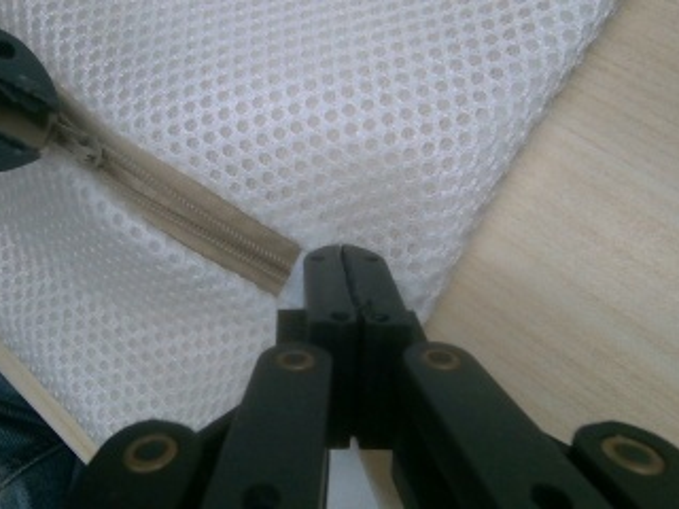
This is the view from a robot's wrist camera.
Query: For this image, determine the depth of the zipper at [189, 227].
Result: Approx. 11.5 centimeters
Query: For this image, determine the depth of point [115, 278].
Result: Approx. 11.9 centimeters
Query: For this image, determine the depth of point [315, 242].
Result: Approx. 11.2 centimeters
Query: For this image, determine the depth of point [535, 232].
Result: Approx. 10.8 centimeters
